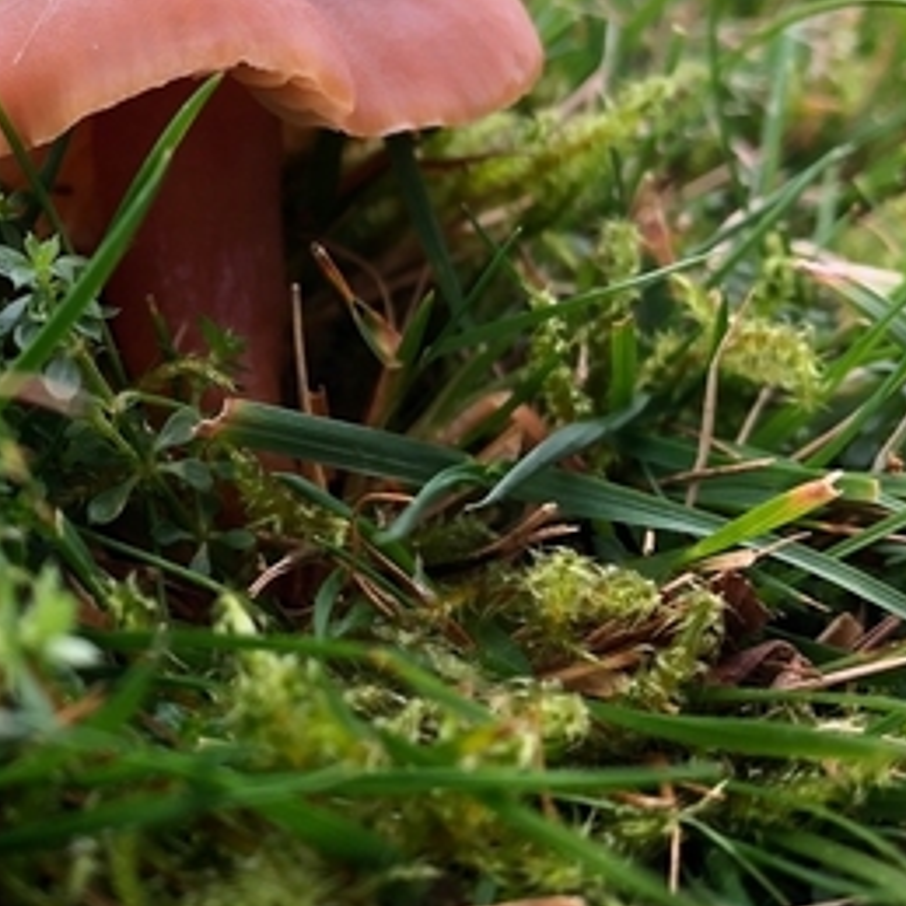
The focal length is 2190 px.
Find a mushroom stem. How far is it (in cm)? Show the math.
Location: (201, 232)
Edges: (180, 82), (246, 397)
Span in pixels = sqrt((246 - 180)^2 + (397 - 82)^2) = 322 px
True span: about 2.7 cm
Distance from the camera = focal length * true span / span in pixels = 2190 * 2.7 / 322 = 18.4 cm
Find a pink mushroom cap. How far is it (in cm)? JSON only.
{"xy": [187, 26], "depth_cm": 15.8}
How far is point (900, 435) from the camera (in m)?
0.171
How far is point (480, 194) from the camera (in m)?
0.196
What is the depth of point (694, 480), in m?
0.171
